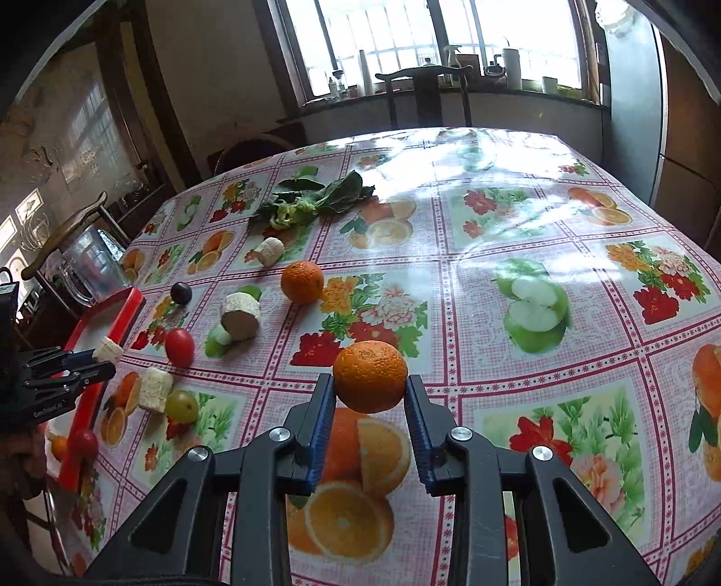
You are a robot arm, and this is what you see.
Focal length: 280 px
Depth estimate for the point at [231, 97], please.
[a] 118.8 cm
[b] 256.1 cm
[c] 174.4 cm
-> [a]
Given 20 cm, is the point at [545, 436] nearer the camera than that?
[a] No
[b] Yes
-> [b]
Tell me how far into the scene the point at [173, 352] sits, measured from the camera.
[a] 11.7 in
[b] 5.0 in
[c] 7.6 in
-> [c]
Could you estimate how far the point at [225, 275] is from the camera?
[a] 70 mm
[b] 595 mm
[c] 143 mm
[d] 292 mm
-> [d]
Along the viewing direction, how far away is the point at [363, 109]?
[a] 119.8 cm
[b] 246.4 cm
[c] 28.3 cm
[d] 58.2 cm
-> [a]
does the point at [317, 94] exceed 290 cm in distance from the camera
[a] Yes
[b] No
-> [b]
